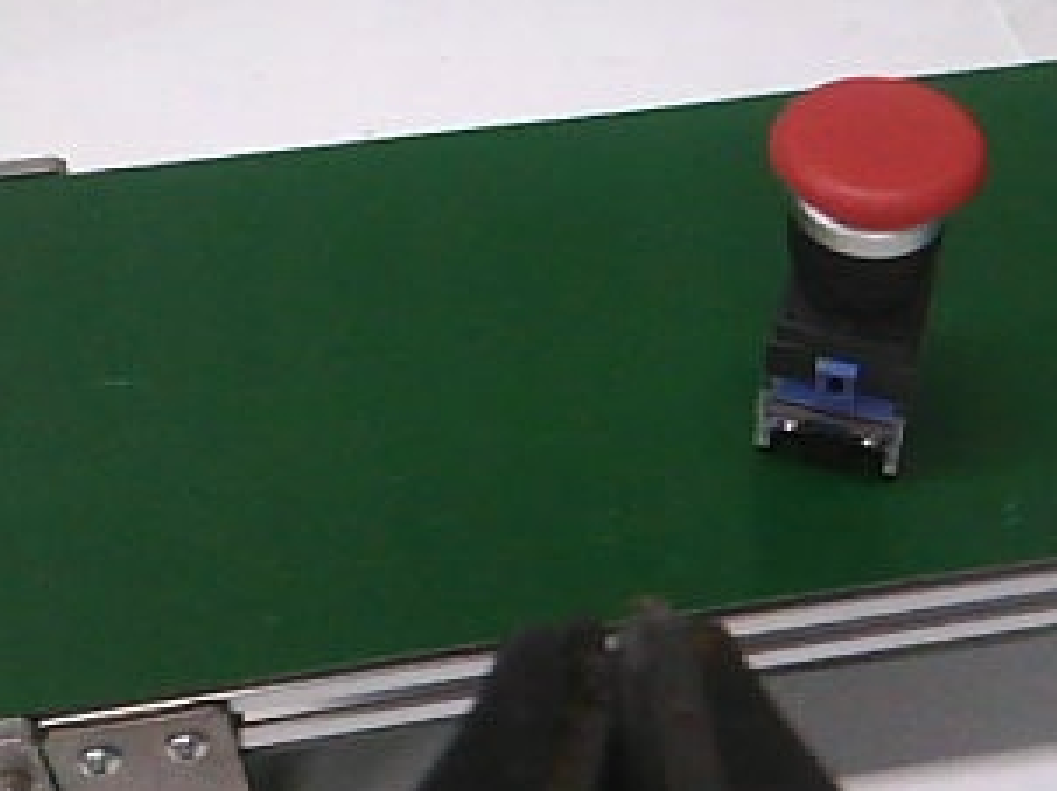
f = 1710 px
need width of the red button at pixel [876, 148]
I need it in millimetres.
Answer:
37
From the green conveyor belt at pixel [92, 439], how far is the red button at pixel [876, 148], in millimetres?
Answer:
174
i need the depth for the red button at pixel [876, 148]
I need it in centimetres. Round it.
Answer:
30
